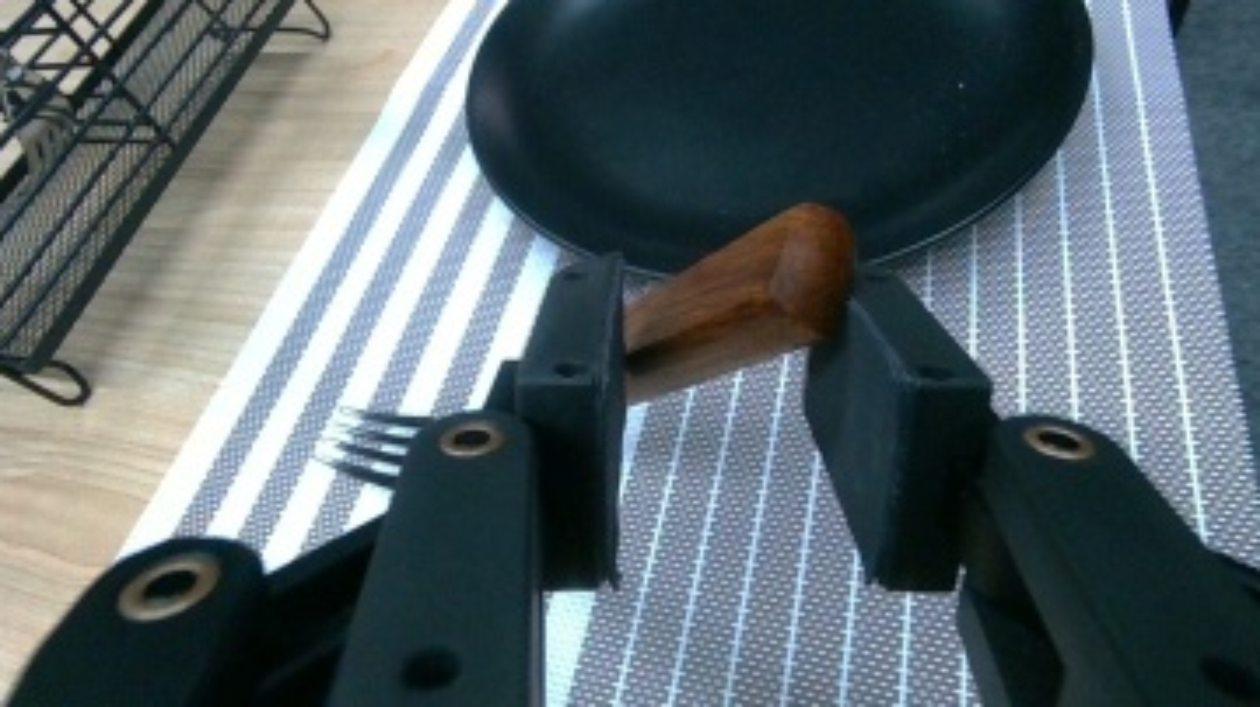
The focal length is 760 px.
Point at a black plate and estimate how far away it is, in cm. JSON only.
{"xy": [806, 40], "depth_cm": 29.0}
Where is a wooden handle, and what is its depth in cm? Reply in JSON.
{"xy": [750, 306], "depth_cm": 9.4}
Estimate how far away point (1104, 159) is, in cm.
24.0
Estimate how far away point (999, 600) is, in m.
0.070
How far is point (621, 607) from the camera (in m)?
0.193
